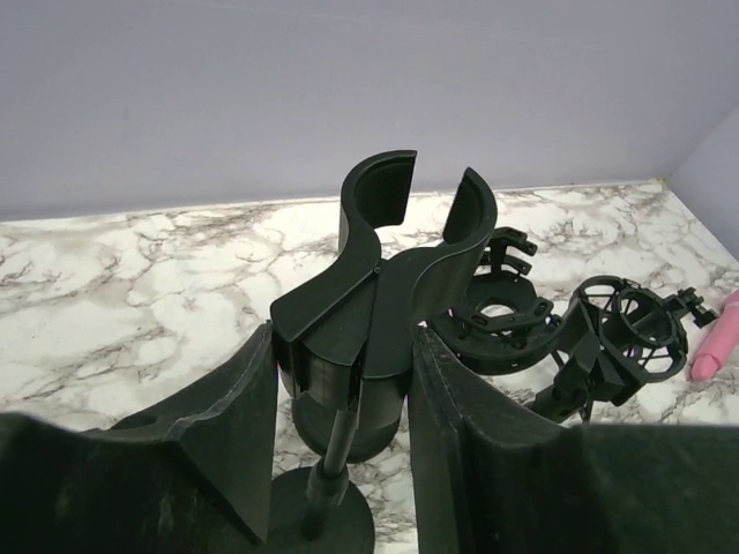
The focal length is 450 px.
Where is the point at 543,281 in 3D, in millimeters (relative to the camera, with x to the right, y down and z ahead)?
(243, -2, 644)

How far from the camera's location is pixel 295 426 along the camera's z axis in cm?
43.2

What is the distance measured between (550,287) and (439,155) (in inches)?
9.69

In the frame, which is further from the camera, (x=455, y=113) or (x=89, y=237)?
(x=455, y=113)

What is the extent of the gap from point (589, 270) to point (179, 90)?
59.8 cm

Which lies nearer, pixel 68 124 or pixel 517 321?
pixel 517 321

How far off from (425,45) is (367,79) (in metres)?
0.073

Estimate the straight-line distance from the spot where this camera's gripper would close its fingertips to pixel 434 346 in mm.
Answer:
35

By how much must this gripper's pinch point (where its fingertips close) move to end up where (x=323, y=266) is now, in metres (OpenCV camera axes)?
(-0.054, -0.039, 0.410)

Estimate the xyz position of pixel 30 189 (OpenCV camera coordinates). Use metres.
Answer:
(-0.366, -0.099, 0.478)

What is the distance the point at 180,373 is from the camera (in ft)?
1.429

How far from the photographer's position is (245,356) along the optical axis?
0.367 feet

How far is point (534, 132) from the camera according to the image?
2.219 ft

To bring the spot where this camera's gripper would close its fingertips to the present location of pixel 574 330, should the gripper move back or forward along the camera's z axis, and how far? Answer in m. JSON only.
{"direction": "forward", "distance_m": 0.164}

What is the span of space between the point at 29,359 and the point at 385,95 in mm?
458

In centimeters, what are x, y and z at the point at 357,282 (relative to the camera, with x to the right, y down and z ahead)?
(-0.5, 0.0, 14.6)

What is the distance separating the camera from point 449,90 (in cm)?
56.2

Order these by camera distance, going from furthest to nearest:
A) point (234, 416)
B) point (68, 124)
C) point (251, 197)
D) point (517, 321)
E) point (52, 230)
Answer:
point (251, 197) → point (52, 230) → point (68, 124) → point (517, 321) → point (234, 416)

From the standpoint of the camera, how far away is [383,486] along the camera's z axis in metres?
0.420

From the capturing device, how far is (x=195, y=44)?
42.0cm

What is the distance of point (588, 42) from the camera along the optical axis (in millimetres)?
572

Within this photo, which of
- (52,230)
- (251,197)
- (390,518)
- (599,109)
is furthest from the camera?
(599,109)

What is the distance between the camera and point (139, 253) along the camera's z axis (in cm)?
50.3

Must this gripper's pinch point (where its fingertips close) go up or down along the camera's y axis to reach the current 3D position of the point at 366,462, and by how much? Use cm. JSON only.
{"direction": "down", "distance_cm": 15.2}

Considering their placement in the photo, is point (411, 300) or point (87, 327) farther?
point (87, 327)

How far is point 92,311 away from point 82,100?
0.666ft

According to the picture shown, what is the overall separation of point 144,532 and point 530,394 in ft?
1.728
